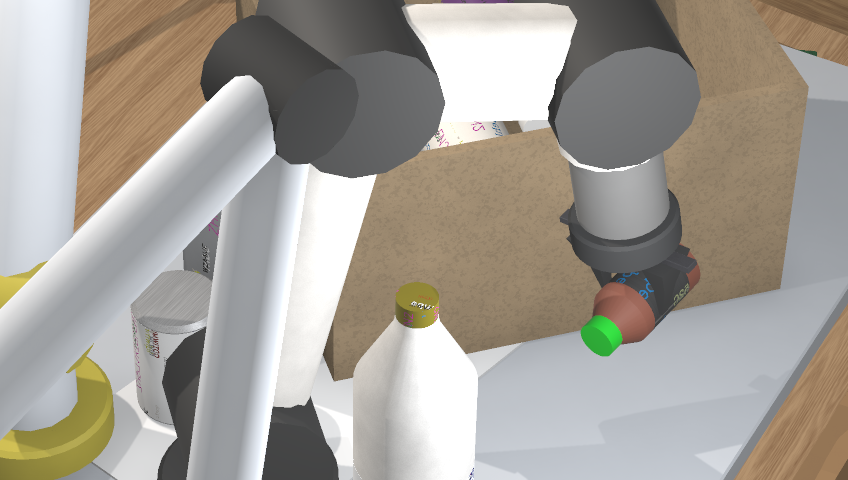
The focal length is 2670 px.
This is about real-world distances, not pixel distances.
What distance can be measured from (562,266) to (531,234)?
51 millimetres

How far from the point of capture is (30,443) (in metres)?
2.092

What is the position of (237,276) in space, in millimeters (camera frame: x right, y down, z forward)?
(-108, 21, 1549)

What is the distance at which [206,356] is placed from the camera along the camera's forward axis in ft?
5.237

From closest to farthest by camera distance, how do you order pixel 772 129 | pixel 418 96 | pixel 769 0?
1. pixel 418 96
2. pixel 772 129
3. pixel 769 0

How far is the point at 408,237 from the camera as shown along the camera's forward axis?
212.2cm

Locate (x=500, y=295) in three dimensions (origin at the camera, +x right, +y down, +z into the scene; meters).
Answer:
(0.063, 0.046, 2.196)

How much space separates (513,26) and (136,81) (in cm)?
219.0

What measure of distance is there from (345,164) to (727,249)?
53.0cm

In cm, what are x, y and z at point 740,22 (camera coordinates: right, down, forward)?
(26.6, -18.3, 224.0)

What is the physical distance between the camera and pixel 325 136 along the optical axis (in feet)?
4.916

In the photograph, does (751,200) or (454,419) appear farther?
(751,200)

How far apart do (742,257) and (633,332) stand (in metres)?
0.250

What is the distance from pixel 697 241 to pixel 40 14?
2.006 feet

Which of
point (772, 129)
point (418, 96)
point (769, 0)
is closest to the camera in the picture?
point (418, 96)

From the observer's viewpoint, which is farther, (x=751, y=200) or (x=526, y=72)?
(x=751, y=200)

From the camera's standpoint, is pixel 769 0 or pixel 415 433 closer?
pixel 415 433

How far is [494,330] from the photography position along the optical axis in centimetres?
222.0

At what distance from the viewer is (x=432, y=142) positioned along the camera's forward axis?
2.213 metres

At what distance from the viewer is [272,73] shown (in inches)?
57.90

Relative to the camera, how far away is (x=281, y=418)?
1968mm

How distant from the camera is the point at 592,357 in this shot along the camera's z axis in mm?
2231

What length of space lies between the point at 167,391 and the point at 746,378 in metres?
0.493
